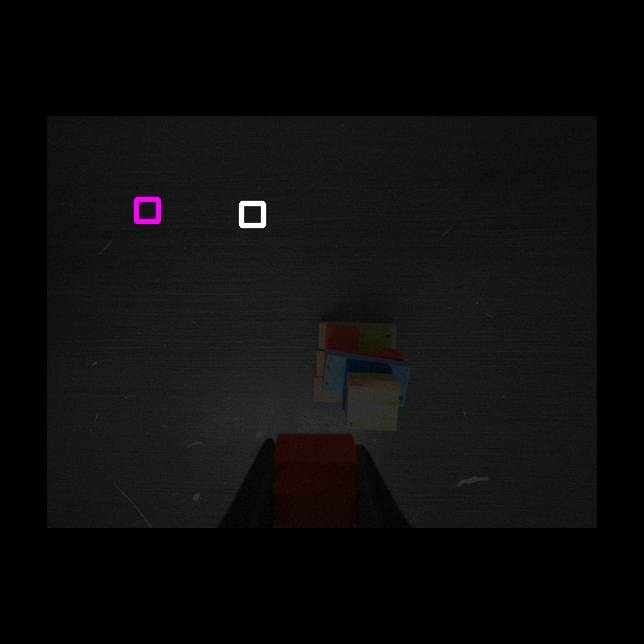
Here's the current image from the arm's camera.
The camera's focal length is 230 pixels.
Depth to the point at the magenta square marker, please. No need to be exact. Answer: Looks like 24 cm.
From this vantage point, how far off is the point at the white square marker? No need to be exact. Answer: 23 cm, roughly.
